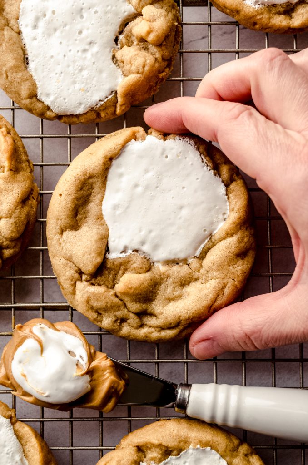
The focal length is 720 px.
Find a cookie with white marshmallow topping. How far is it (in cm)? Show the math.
Location: (151, 233)
Edges: (136, 339), (166, 135)
Size in the image = sqrt((166 - 136)^2 + (339 - 135)^2) = 206 px
Real size: about 9.0 cm
Depth = focal length * real size / size in the image = 720 * 9.0 / 206 = 31.5 cm
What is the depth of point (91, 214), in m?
0.31
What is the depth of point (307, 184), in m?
0.27
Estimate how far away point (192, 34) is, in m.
0.34
